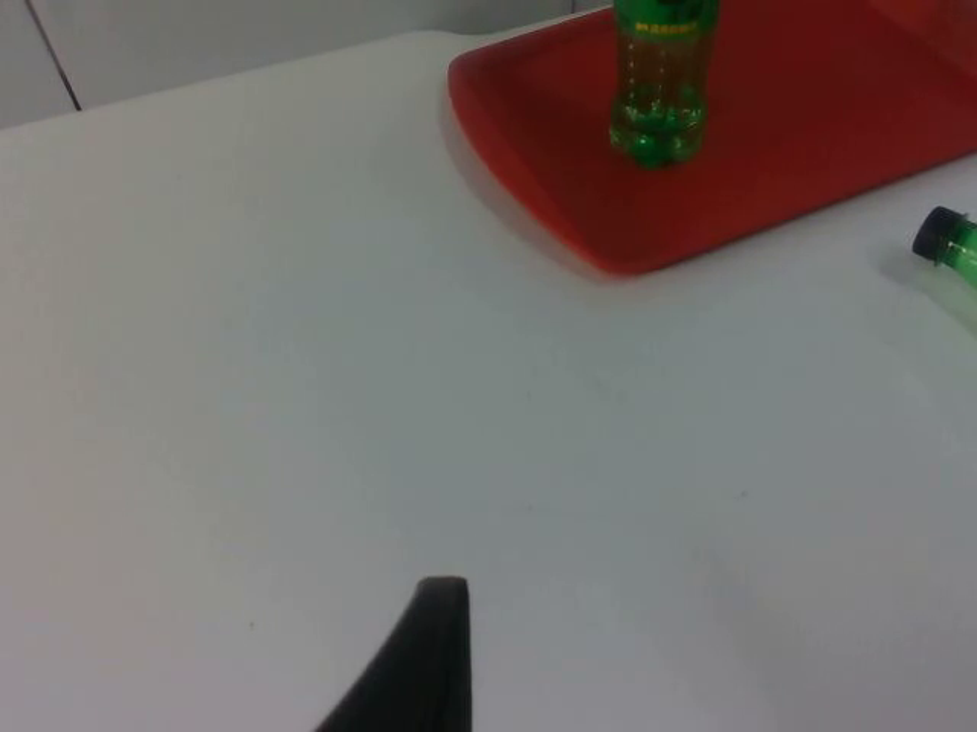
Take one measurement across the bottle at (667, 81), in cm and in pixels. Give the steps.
Real size ≈ 5.2 cm
Edge pixels: (619, 80), (704, 83)
Apparent size = √((704 - 619)² + (83 - 80)²) = 85 px
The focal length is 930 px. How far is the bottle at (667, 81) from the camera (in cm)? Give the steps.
Distance = focal length × real size / apparent size = 930 × 5.2 / 85 = 56.9 cm
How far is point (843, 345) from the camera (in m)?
0.514
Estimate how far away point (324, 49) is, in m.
0.735
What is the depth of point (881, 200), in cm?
58.7
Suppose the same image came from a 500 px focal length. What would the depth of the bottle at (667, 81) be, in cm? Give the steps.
Distance = focal length × real size / apparent size = 500 × 5.2 / 85 = 30.6 cm
